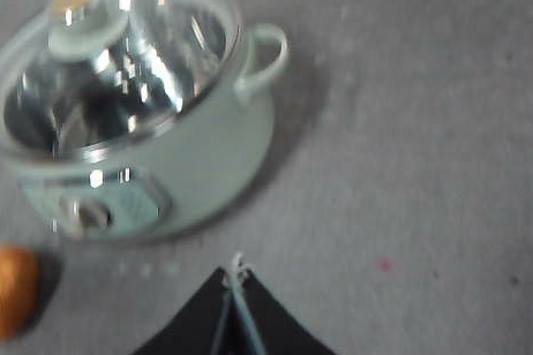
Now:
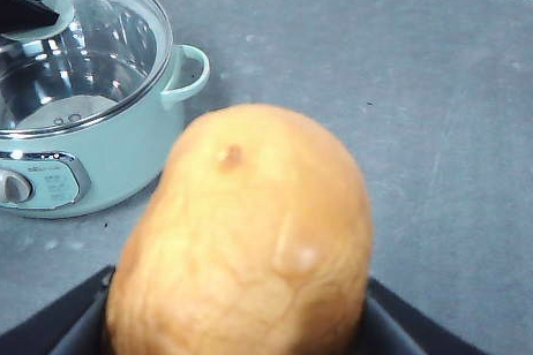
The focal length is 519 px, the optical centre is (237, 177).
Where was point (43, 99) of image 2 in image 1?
[128, 120]
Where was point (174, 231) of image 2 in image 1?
moved
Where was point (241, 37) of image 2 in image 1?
[335, 13]
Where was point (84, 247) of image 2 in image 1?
[180, 269]
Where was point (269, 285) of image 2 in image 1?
moved
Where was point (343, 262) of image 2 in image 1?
moved
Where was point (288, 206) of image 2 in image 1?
moved
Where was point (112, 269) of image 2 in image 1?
on the gripper
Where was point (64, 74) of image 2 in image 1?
[143, 90]
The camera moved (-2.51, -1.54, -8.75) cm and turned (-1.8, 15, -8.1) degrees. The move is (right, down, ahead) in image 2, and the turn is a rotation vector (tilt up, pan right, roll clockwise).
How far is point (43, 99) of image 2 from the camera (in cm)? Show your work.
In image 1: (128, 120)
Lens distortion: small
Corrected for the turn = (128, 120) rotated by (1.8, -15, 8.1) degrees = (-15, 71)
Parallax in x = -15 - 43 = -58 px
Pixels from centre = -15 - 237 = -252 px
Depth = (focal length * move right - pixels from centre * move ahead) / parallax = (519 * (-2.51) - (-252) * (-8.75)) / (-58) = (-1302.69 - 2205) / (-58) = -3507.69 / (-58) = 60.5 cm
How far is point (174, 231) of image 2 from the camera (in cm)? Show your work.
In image 1: it moved, so can't triangulate
Depth by eye: about 9.1 cm
